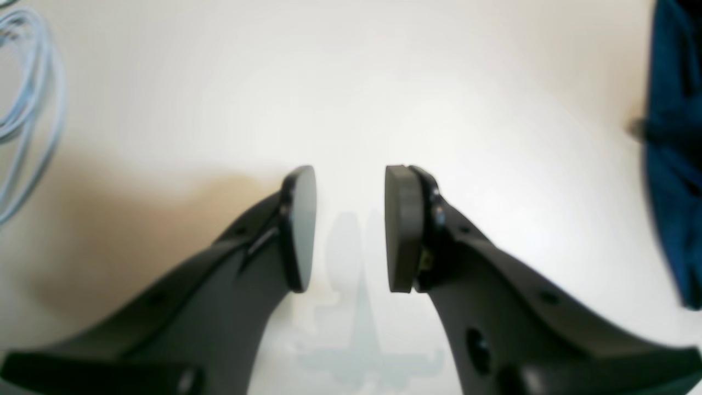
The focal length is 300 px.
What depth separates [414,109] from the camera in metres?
0.17

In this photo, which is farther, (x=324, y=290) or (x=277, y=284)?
(x=324, y=290)

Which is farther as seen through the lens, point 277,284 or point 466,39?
point 466,39

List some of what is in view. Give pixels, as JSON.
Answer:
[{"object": "cable", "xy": [22, 109]}]

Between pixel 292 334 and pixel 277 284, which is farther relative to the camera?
pixel 292 334

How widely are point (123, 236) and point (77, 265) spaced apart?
4.0cm

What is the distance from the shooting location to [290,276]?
9.8 centimetres

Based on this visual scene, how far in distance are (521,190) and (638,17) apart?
4.66 inches

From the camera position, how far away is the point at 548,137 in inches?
6.65

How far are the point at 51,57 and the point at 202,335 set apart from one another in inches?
10.05

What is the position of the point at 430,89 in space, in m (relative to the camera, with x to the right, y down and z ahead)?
(0.043, -0.065, 0.174)

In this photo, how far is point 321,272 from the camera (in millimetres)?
179

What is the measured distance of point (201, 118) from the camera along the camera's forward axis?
186mm

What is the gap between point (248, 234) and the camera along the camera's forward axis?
0.08 m

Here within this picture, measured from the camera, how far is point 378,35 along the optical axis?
0.578 ft

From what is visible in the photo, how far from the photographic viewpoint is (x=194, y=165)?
186 mm

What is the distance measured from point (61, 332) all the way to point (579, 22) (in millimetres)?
377

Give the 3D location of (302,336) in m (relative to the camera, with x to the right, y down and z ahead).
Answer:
(-0.033, 0.082, 0.180)
